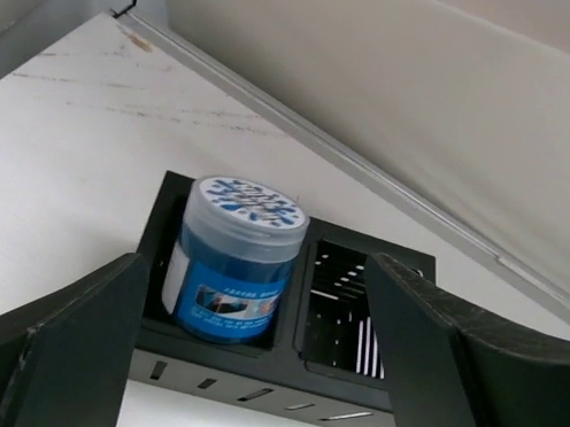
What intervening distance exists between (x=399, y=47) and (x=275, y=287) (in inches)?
11.19

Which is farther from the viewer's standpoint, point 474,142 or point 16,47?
point 16,47

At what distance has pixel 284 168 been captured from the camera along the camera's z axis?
0.47 meters

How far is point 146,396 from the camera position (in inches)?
12.99

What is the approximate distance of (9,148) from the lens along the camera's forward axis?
0.38m

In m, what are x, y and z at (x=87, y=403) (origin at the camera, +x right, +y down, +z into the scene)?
(-0.045, 0.044, 0.101)

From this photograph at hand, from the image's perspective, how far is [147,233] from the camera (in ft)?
0.83

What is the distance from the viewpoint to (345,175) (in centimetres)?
48.9

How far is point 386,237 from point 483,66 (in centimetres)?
18.3

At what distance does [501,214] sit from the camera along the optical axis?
492 mm

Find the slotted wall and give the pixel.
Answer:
(292, 400)

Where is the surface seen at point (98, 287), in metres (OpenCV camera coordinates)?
(-0.046, 0.018, 0.109)

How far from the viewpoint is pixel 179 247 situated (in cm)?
23.0

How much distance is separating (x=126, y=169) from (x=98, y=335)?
1.069 ft

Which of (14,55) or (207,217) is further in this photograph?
(14,55)

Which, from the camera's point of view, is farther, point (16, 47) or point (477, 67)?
point (16, 47)

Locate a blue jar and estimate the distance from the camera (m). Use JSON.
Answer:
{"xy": [237, 258], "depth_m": 0.216}

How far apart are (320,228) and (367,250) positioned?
3.5cm

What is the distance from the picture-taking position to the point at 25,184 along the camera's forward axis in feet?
1.22
